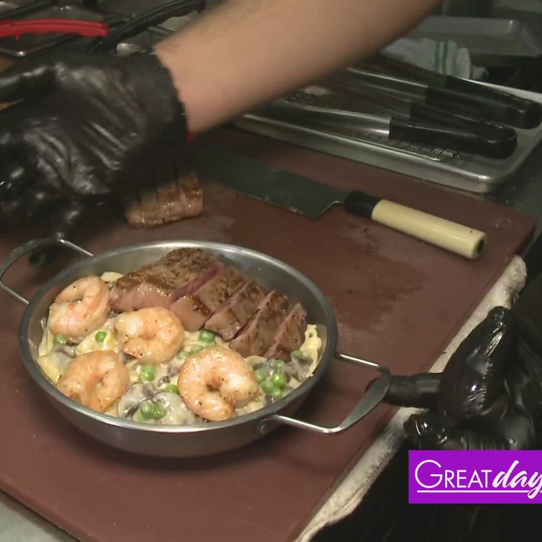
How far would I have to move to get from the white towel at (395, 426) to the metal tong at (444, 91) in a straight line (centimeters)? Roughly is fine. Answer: 39 centimeters
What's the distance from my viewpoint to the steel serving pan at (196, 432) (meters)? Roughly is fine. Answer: 0.66 meters
